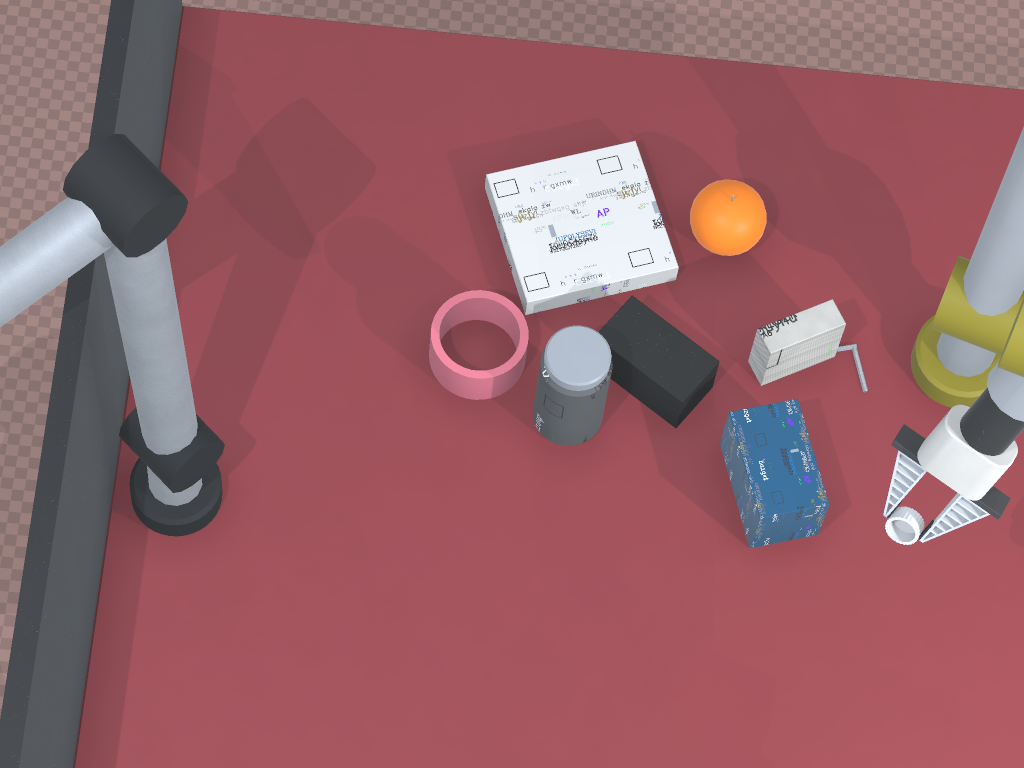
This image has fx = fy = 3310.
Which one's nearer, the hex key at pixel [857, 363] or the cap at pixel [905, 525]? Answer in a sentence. I'd say the cap.
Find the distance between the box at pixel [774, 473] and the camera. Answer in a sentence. That's 3.03 m.
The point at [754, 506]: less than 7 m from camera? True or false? True
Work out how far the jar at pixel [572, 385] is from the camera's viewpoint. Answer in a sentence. The jar at pixel [572, 385] sits about 2.99 m away.
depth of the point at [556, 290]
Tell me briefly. 3.15 m from the camera.
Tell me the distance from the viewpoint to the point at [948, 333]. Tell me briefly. Looks like 3.05 m.
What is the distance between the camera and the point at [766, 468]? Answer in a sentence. The point at [766, 468] sits about 3.03 m away.
